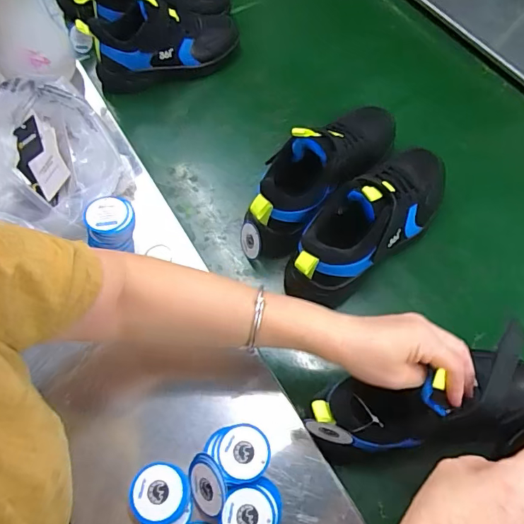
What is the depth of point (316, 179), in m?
0.544
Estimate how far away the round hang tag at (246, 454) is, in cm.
42.9
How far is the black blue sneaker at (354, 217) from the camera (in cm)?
55.3
